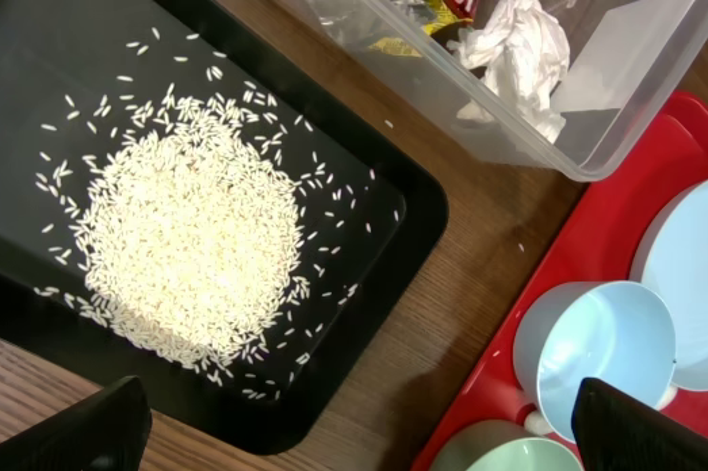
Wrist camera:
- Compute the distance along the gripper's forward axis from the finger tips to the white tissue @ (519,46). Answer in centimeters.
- 18.8cm.
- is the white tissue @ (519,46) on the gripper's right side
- Yes.
